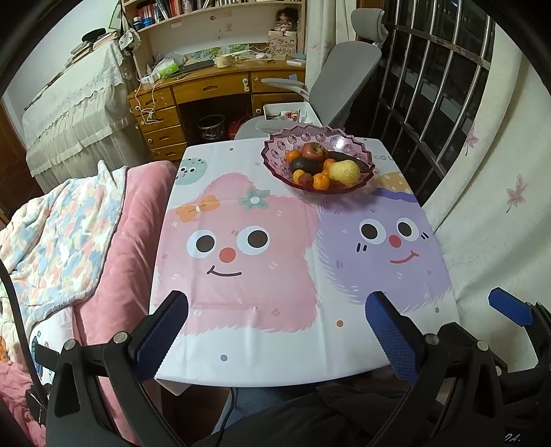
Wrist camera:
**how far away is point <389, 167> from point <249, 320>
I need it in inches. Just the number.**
22.2

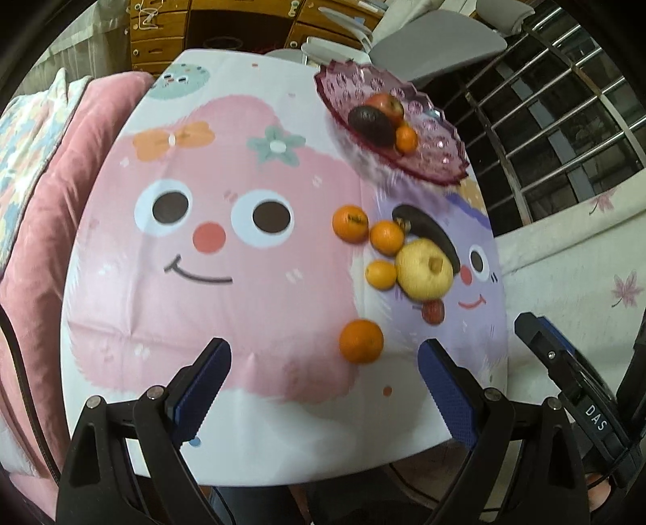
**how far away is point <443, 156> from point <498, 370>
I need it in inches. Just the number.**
15.3

